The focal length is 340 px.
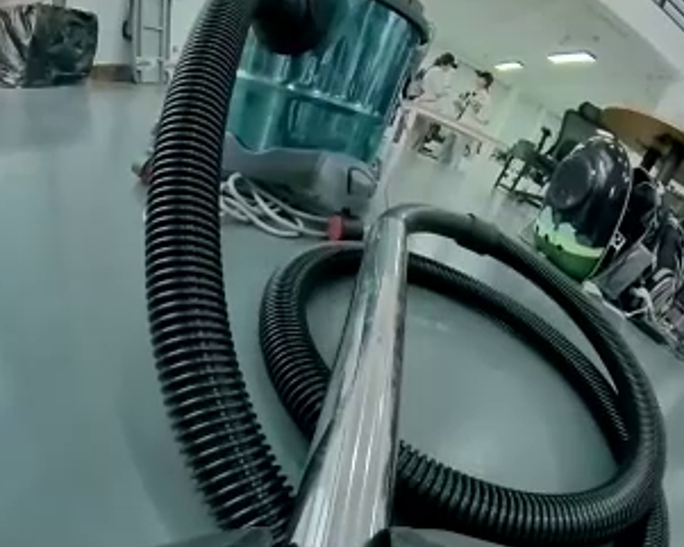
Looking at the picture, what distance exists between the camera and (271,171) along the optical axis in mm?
473

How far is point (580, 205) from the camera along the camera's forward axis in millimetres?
925

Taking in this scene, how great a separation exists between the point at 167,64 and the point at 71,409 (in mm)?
4032

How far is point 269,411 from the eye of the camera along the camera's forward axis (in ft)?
0.69

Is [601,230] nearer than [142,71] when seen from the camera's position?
Yes

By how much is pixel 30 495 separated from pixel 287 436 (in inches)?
5.94

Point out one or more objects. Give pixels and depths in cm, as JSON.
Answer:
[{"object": "tube", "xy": [360, 380], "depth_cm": 12.8}]

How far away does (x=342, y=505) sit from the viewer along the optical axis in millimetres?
92

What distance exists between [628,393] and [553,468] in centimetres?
14.1

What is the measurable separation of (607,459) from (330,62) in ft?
1.87

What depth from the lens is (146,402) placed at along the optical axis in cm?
18.4

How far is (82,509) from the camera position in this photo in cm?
11.5

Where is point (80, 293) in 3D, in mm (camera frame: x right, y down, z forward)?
(-218, 7, 249)

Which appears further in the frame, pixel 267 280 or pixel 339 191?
pixel 339 191

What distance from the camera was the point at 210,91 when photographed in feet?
0.53

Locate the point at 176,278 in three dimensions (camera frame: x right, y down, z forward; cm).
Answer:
(-6.5, 0.0, 12.9)

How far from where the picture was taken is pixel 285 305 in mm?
281

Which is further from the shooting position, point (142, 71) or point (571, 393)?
point (142, 71)
